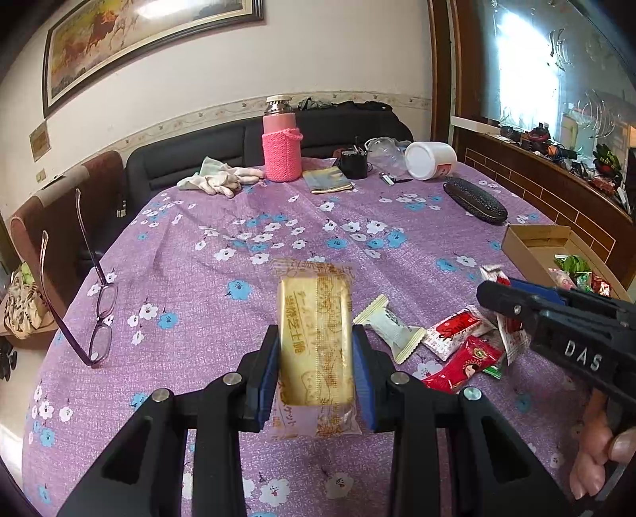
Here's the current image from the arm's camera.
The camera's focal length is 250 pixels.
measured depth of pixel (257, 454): 12.3 centimeters.
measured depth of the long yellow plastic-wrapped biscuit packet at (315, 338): 11.2 centimeters.
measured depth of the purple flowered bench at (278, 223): 35.7 centimeters.
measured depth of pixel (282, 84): 123.7 centimeters.
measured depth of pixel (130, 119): 108.0 centimeters.
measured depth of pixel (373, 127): 131.8 centimeters.
